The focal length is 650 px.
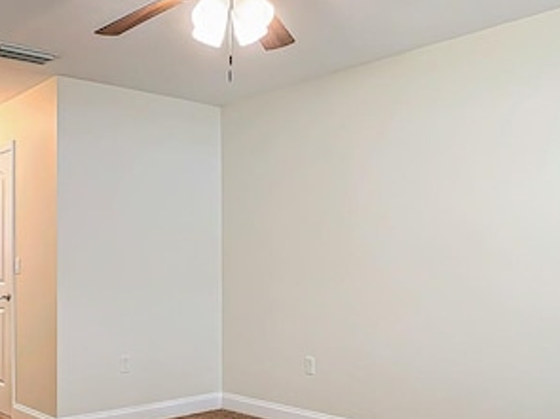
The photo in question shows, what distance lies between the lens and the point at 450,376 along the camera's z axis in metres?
3.90

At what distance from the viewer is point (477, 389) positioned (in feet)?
12.4

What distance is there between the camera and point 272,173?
197 inches

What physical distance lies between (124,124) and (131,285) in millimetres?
1203

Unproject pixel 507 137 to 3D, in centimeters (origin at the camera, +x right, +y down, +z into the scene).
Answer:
(125, -39, 382)

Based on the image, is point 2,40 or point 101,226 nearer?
point 2,40

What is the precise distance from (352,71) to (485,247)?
4.94 feet

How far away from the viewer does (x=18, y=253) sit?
468 cm

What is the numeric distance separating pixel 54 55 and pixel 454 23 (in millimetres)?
2361

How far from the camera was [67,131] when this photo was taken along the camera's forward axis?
14.6 feet

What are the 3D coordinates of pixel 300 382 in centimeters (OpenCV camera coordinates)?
(15, 127, 468)

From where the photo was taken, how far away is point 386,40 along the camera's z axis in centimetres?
401

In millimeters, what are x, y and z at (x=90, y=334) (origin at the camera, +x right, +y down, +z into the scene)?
(-1348, 888, 4398)

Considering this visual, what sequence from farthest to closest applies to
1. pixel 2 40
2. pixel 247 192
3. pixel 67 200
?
1. pixel 247 192
2. pixel 67 200
3. pixel 2 40

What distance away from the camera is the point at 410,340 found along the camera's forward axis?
4098 millimetres

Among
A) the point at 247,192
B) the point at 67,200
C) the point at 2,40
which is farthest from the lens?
the point at 247,192

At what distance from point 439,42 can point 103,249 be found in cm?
259

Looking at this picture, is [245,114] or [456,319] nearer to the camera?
[456,319]

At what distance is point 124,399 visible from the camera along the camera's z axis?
454 cm

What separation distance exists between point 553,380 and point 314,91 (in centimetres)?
245

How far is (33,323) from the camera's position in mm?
4464

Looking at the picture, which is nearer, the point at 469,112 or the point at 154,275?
the point at 469,112

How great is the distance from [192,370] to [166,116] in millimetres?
2023
